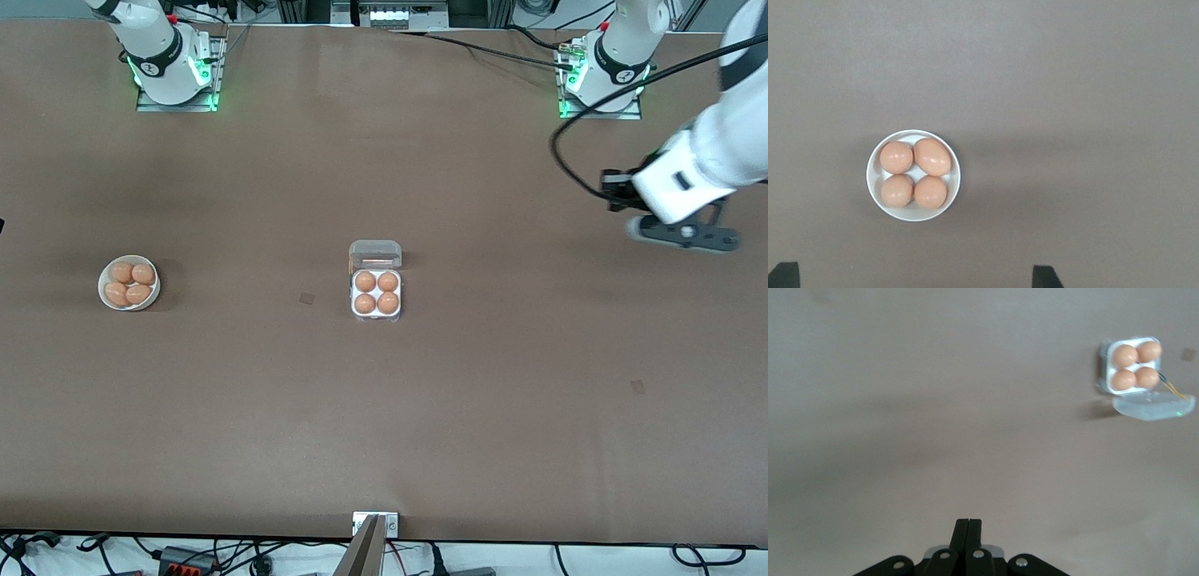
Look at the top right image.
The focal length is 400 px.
For this image, determine the depth of the white bowl at pixel (913, 175). In metres, please. Digits only.
0.527
How far is the white bowl at pixel (913, 175) displaced sideways from the gripper fingers? In metres, please.
left 0.028
